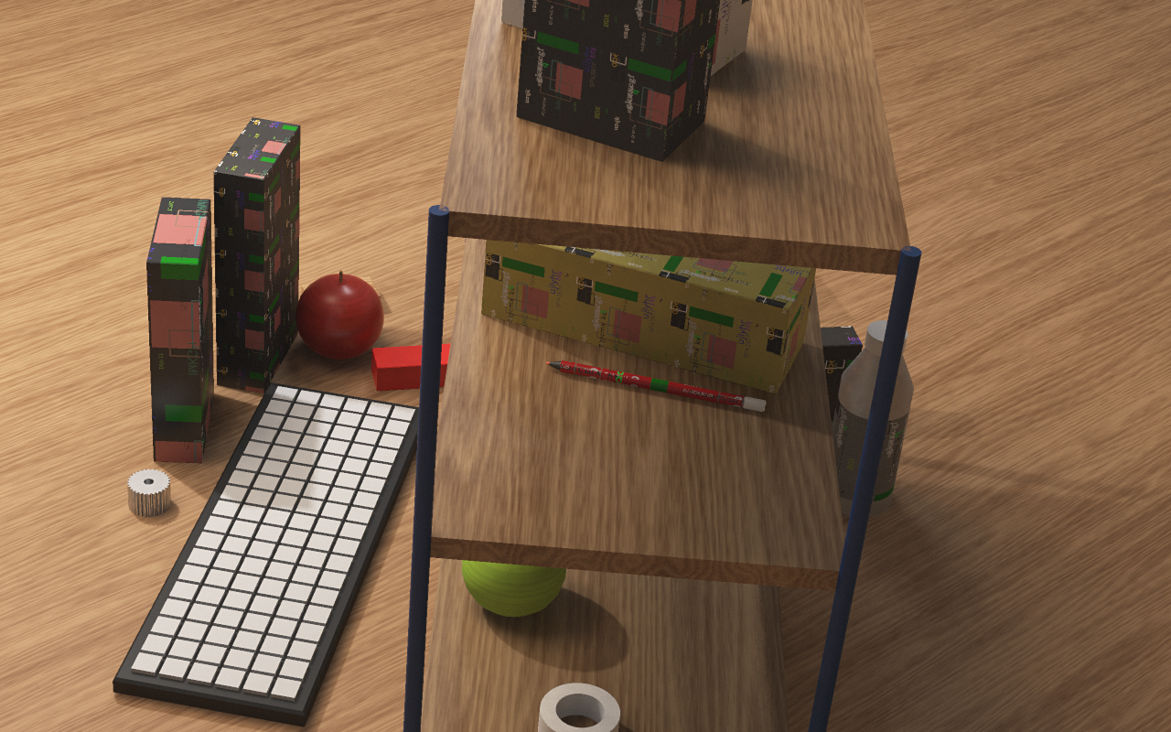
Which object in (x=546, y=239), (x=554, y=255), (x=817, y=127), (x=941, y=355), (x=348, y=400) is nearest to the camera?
(x=546, y=239)

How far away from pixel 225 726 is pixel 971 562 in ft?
1.873

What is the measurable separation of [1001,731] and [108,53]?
119.8cm

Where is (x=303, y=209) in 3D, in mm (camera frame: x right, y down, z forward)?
(-257, -142, 1952)

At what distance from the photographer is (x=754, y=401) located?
1340 millimetres

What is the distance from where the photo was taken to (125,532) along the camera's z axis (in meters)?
1.550

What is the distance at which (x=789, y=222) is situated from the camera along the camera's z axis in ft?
3.655

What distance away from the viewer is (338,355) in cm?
173.4

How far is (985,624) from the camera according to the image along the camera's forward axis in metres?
1.546

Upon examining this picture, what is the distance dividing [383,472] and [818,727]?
45.9 cm

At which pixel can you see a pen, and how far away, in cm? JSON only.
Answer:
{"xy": [659, 385], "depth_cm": 134.8}

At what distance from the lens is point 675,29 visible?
1113 millimetres

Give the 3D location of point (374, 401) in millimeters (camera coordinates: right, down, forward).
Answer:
(-166, 28, 1688)

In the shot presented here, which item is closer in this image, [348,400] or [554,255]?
[554,255]

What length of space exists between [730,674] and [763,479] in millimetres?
222

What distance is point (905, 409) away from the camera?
159.3cm

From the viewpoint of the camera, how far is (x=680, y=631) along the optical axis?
4.883 ft

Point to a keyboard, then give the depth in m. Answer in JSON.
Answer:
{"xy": [275, 558], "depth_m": 1.514}

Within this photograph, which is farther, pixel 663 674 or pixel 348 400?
pixel 348 400
